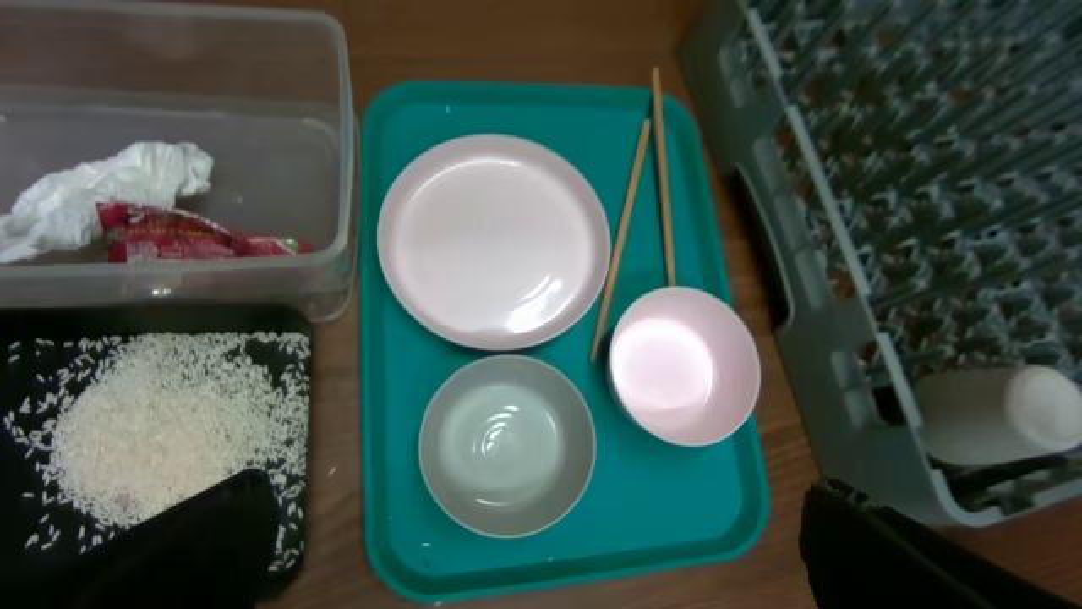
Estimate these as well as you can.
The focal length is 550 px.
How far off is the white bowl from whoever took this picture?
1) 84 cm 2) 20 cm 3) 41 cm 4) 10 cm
3
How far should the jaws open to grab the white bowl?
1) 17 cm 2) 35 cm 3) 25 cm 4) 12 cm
4
